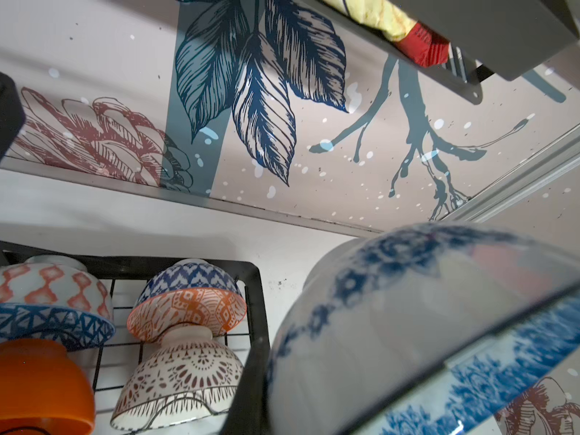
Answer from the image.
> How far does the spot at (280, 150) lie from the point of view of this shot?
approx. 415 millimetres
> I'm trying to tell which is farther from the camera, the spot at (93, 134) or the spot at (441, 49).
the spot at (93, 134)
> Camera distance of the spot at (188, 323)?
approx. 246 millimetres
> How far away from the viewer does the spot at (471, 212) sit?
approx. 593 millimetres
